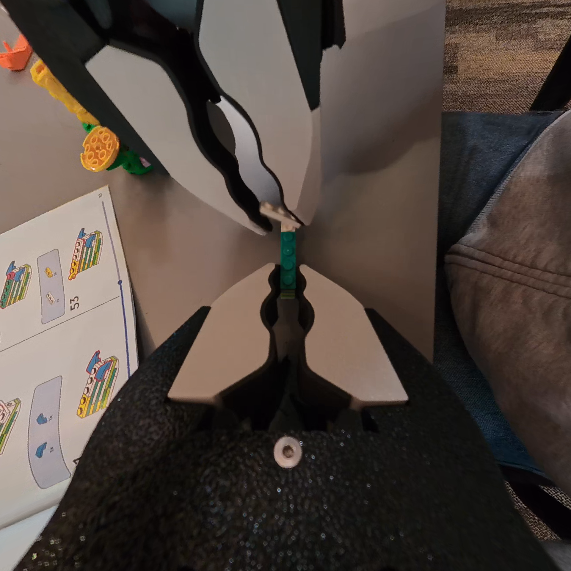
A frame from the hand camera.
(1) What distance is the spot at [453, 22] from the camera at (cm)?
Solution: 113.2 cm
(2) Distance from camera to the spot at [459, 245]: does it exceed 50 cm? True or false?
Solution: false
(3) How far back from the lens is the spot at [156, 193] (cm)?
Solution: 17.9 cm
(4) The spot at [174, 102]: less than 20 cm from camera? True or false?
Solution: true
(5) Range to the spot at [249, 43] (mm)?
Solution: 72 mm
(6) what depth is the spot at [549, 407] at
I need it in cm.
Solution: 13.6 cm
